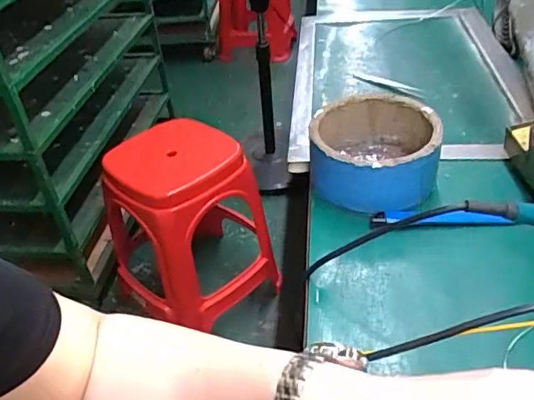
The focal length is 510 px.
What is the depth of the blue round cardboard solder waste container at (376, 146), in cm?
50.6
